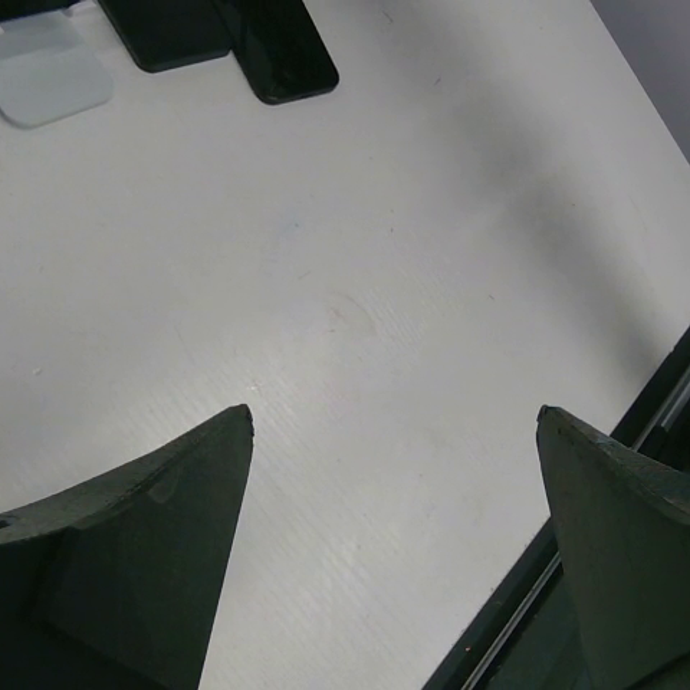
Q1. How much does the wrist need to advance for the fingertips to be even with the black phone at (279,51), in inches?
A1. 14.2 inches

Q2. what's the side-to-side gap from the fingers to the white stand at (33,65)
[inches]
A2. left 8.6 inches

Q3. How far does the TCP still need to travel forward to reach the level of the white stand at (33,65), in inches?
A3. 10.3 inches

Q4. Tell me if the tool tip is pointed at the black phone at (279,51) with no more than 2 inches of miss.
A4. no

